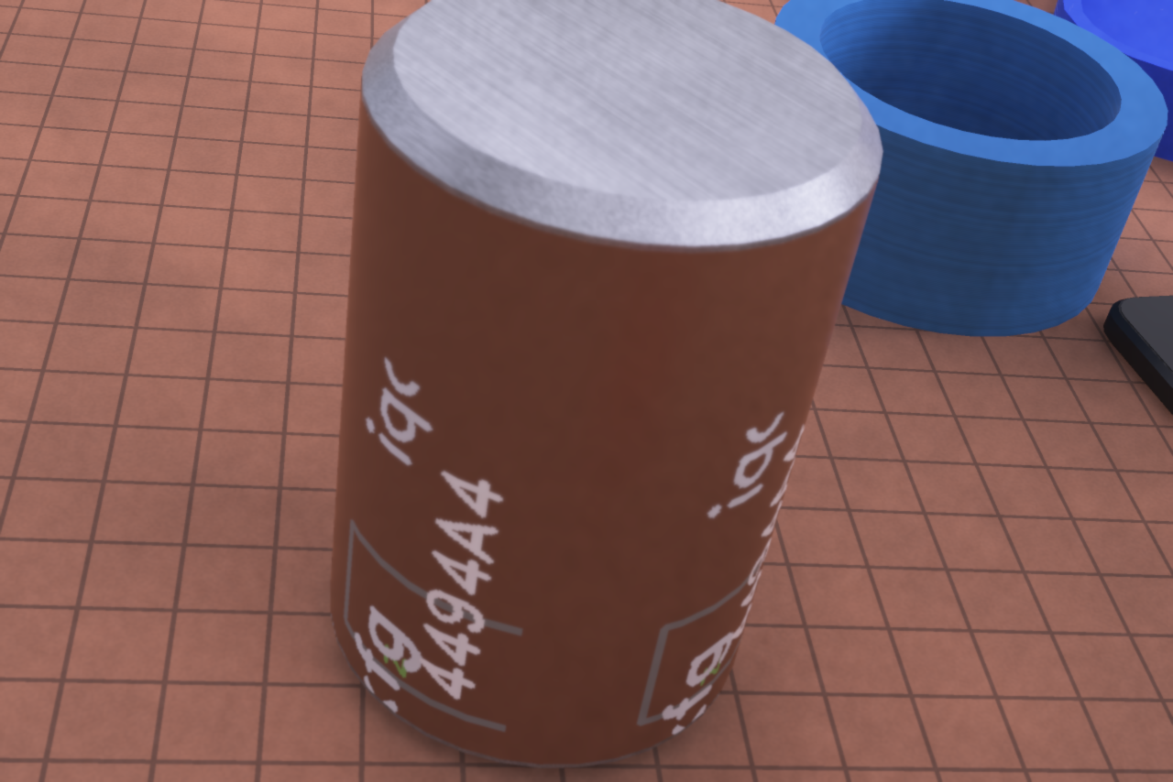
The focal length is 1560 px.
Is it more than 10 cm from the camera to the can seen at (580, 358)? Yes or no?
Yes

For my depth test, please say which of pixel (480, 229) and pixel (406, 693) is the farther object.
Pixel (406, 693)

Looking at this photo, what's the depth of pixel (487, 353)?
Around 21 cm

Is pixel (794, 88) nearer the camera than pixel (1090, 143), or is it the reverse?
Pixel (794, 88)

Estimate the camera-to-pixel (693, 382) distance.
Around 21 cm

